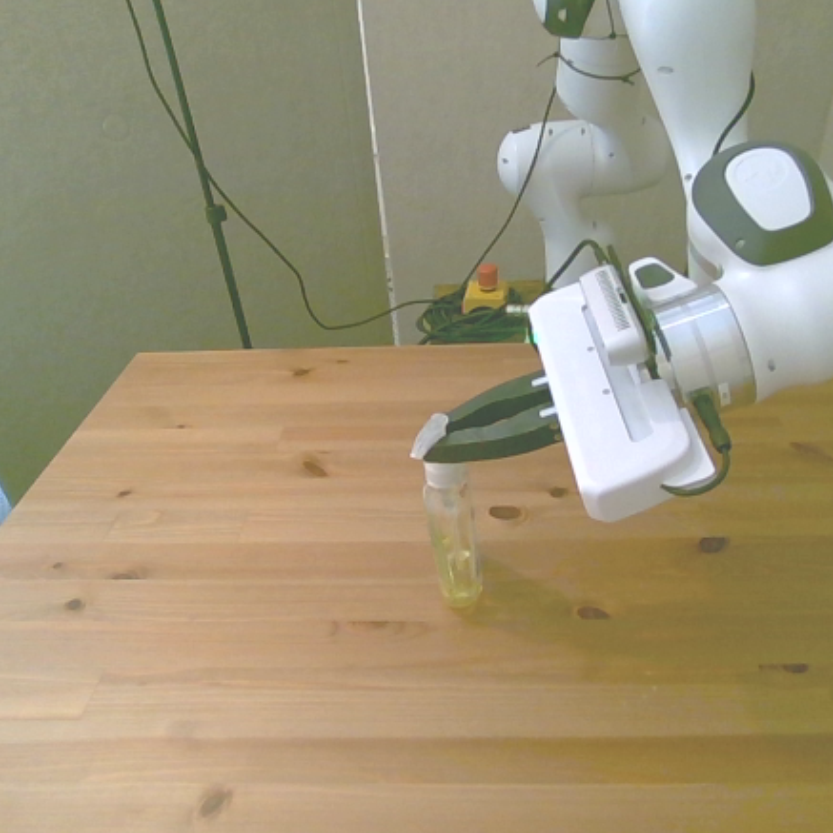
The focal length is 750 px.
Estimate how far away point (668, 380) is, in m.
0.49
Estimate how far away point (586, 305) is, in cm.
56.1
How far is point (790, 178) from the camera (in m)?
0.48
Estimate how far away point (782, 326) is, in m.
0.46
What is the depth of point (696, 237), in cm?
52.1
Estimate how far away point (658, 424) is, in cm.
45.9
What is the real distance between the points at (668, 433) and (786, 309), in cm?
10.9
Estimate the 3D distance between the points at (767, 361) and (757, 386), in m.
0.02
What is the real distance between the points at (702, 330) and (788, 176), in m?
0.12
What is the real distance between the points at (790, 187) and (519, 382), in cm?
21.8
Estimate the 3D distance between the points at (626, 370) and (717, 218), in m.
0.12
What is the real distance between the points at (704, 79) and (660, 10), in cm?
6.6
